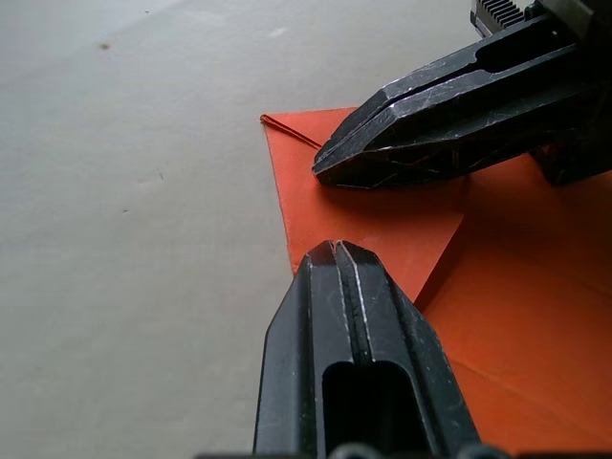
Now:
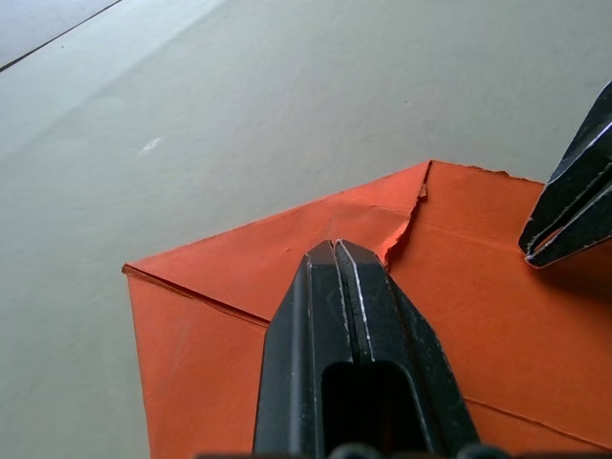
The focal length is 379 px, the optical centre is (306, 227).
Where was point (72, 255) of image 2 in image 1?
[215, 98]
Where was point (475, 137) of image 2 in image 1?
hidden
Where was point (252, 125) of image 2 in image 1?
[363, 36]
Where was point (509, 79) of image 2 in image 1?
hidden
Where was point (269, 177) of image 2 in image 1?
[376, 76]
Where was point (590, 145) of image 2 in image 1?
moved
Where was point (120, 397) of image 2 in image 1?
[261, 194]
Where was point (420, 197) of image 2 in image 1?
moved
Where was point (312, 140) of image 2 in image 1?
[412, 57]
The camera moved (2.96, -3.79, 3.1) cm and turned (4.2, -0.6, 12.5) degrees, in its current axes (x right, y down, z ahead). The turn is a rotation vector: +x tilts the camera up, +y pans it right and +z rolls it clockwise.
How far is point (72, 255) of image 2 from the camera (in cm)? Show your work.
Match in image 1: (215, 98)
Lens distortion: small
With the camera's turn undone = (215, 98) rotated by (-4.2, 0.6, -12.5) degrees = (199, 150)
Parallax in x = 199 - 72 = 127 px
Pixels from centre = 199 - 306 = -107 px
Depth = (focal length * move right - pixels from centre * move ahead) / parallax = (379 * 2.96 - (-107) * 3.1) / 127 = (1121.84 - (-331.7)) / 127 = 1453.54 / 127 = 11.4 cm
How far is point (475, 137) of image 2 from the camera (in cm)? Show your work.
Match in image 1: hidden, so can't triangulate
Estimated depth ≈ 13.1 cm
